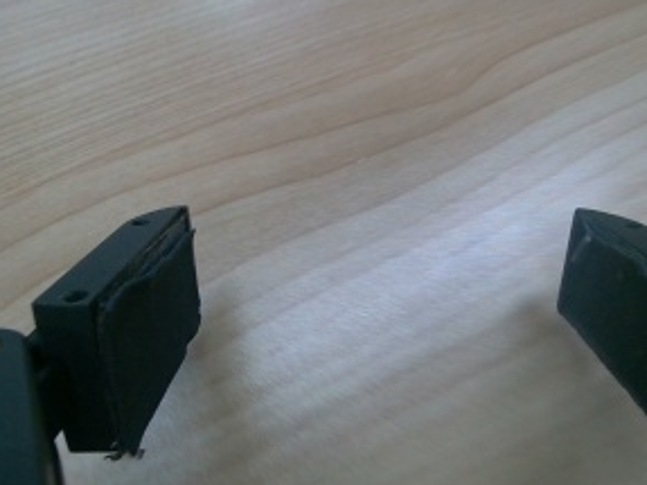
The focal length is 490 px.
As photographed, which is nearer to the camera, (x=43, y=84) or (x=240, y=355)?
(x=240, y=355)

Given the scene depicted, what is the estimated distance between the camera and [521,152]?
0.120 meters

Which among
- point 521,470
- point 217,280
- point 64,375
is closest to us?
point 64,375

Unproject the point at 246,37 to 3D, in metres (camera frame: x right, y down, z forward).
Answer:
(-0.022, -0.060, 0.145)

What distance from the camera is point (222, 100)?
0.135 metres

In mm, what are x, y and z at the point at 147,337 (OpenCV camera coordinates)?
(-27, 14, 76)

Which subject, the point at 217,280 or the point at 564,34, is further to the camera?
the point at 564,34

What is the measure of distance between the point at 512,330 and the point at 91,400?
0.079 metres

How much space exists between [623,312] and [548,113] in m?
0.068

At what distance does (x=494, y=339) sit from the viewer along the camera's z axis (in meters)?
0.101

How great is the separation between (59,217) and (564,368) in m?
0.121

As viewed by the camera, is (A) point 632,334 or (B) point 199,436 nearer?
(A) point 632,334

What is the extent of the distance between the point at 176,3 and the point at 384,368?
12.7cm

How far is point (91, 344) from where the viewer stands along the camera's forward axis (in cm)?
6.5

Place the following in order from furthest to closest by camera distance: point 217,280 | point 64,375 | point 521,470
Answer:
point 217,280 > point 521,470 > point 64,375

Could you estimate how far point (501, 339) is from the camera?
0.331 ft

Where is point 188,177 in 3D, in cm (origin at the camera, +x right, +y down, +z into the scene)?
(-3.4, -1.6, 12.5)

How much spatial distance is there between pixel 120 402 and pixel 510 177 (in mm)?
97

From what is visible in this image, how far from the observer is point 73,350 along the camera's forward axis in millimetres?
66

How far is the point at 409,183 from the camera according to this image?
119 millimetres

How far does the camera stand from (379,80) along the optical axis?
5.28 inches

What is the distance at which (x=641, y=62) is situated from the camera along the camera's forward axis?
0.130m
